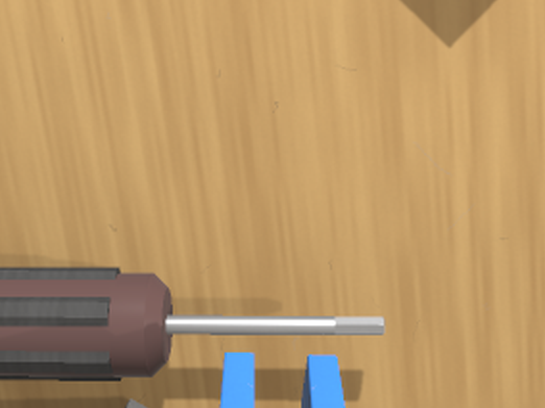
### i need the depth for point (135,366)
In cm, please.
15.4 cm

### Estimate depth: the screwdriver @ (41,324). In cm, please.
15.2 cm

### Range to point (379,190), in cm?
16.6 cm

### How much is the distance from the screwdriver @ (41,324) to point (31,194), in cm?
3.1 cm

### Report the depth value at point (22,301). In cm, please.
15.2 cm

### Point (240,14) from point (135,366), distance, in cm?
7.3 cm

### please estimate depth for point (240,14)
In cm, please.
15.7 cm

